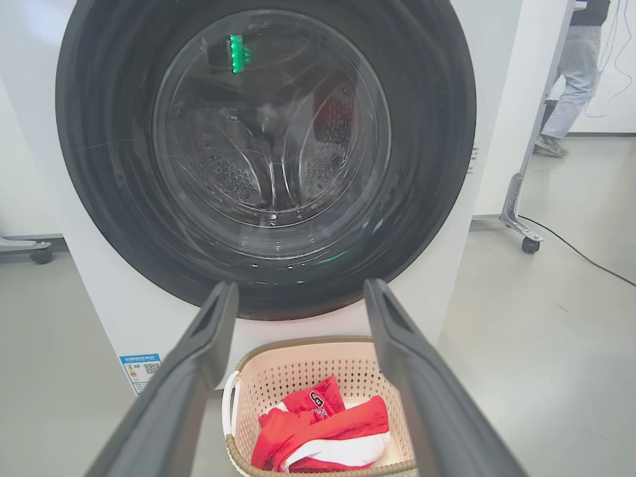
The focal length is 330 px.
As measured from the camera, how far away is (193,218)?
42.2cm

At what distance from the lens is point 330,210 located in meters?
0.47

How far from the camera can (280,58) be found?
0.36 m

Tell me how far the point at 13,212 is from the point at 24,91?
94.1 cm

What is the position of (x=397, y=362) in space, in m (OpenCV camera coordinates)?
(0.018, 0.029, 0.077)

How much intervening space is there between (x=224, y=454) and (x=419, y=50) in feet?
1.99

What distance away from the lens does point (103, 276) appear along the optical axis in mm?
427

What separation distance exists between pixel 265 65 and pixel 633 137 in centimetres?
388.8

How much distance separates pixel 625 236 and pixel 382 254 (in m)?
1.28

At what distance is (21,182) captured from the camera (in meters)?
0.92

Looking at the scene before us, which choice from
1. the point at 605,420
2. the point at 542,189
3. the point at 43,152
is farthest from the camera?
the point at 542,189

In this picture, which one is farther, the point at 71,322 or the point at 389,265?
the point at 71,322

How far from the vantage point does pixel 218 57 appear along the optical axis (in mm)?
347

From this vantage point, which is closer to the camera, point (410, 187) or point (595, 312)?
point (410, 187)

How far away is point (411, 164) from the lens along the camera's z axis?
40.0 centimetres

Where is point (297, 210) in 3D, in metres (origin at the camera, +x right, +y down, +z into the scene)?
(-0.029, -0.039, 0.470)

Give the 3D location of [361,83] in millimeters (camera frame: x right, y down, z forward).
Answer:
(50, -178, 375)

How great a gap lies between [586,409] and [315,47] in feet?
2.42

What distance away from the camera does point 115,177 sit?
1.138ft

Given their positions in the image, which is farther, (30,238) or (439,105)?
(30,238)

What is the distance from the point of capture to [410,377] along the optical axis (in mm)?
71

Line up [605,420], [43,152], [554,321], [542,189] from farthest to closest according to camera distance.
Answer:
[542,189] → [554,321] → [605,420] → [43,152]

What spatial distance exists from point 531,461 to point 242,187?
1.949 ft
